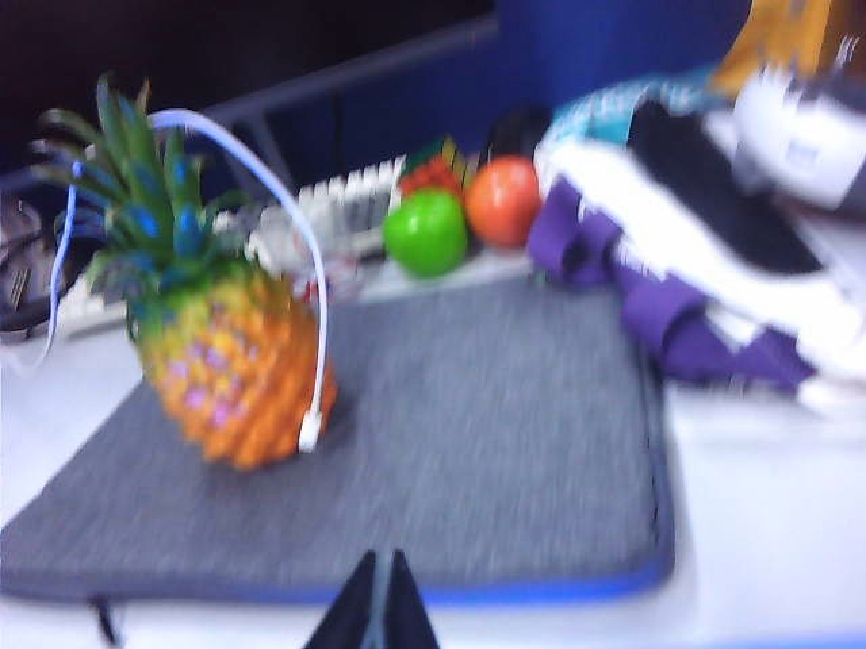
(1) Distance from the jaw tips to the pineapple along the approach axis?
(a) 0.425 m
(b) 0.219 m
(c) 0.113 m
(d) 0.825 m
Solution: b
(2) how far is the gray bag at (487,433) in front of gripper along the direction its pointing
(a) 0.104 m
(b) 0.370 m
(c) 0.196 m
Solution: c
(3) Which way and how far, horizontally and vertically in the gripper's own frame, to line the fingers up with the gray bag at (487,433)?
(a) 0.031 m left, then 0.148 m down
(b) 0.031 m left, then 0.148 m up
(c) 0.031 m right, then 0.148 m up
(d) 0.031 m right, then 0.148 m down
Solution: d
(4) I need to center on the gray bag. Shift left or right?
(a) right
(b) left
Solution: a
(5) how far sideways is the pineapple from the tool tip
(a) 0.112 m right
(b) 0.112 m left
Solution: b
